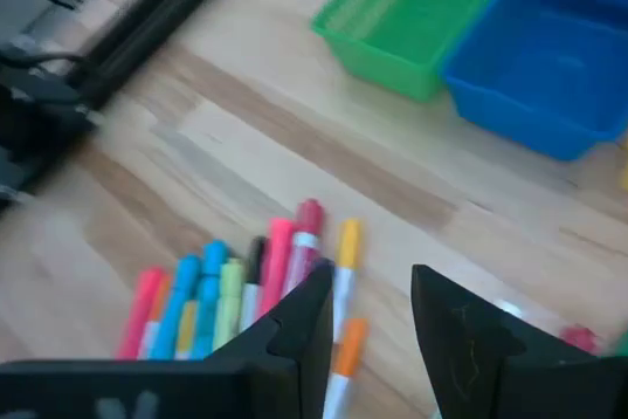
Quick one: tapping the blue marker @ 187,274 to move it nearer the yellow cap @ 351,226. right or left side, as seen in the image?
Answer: left
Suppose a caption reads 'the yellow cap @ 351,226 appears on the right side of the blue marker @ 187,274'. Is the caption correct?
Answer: yes
